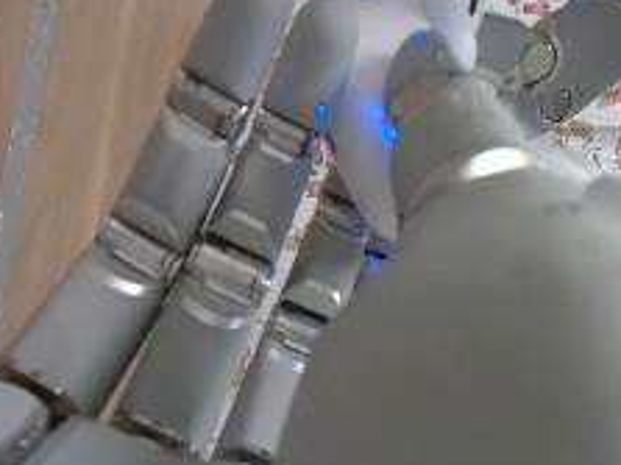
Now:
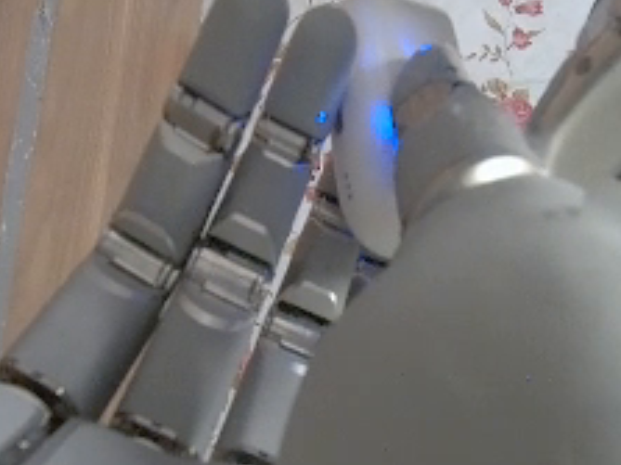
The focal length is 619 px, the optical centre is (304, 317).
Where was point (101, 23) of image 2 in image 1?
[104, 11]
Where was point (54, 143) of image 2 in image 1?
[54, 131]
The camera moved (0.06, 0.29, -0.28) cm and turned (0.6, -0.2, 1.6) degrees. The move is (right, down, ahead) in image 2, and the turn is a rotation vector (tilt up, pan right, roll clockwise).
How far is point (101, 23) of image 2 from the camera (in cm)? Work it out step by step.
Match in image 1: (104, 11)
Lens distortion: small, but non-square pixels can throw off triangulation
Depth ≈ 46.6 cm
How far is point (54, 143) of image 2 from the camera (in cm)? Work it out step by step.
Match in image 1: (54, 131)
Lens distortion: small, but non-square pixels can throw off triangulation
Depth ≈ 39.6 cm
